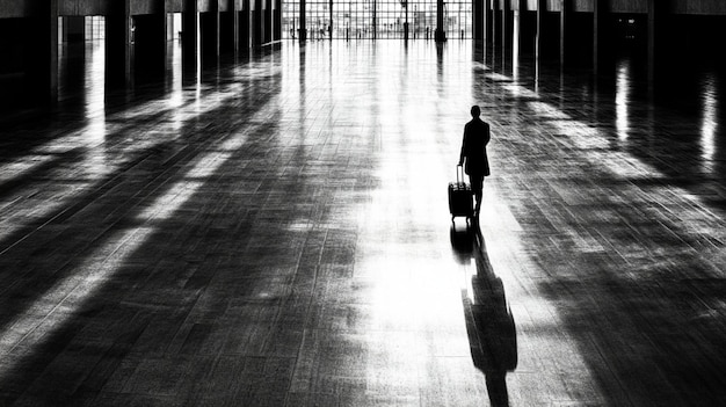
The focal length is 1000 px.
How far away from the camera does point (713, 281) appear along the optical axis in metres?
11.2

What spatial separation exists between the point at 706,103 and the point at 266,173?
1699 centimetres

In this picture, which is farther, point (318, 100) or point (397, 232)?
point (318, 100)

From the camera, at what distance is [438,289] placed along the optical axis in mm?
11000

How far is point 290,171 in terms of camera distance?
61.9 feet

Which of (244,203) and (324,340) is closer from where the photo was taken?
(324,340)

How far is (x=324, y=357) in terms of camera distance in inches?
345

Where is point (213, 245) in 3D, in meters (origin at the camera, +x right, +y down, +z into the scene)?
(-1.94, 0.54, 13.04)

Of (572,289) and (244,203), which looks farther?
(244,203)

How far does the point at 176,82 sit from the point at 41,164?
2074 cm

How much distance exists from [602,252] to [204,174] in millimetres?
8392

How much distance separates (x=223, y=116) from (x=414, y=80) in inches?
596

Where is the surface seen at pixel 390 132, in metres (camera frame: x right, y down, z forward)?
(0.67, -1.74, 24.62)

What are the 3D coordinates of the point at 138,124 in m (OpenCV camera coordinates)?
(-5.81, -2.04, 25.89)

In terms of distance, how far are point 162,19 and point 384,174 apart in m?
29.7

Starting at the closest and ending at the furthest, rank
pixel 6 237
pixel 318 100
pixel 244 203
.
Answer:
pixel 6 237 → pixel 244 203 → pixel 318 100

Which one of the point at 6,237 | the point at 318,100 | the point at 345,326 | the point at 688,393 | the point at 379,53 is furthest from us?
the point at 379,53

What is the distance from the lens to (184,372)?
8.38 meters

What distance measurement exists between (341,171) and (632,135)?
8326 millimetres

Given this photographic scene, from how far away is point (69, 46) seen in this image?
63.4m

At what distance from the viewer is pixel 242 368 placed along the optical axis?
27.9 feet

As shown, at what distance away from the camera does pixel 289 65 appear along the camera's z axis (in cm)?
5200

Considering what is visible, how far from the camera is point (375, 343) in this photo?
9.12 metres
